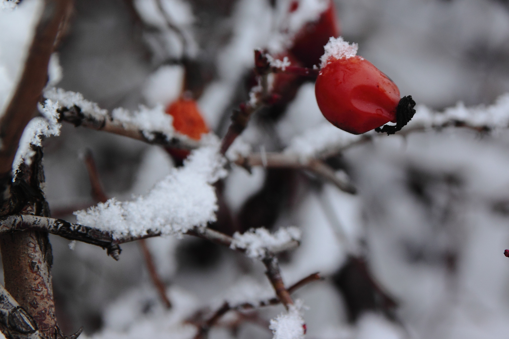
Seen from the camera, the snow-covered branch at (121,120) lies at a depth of 8 centimetres.
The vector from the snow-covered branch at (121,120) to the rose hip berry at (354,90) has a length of 5 centimetres.
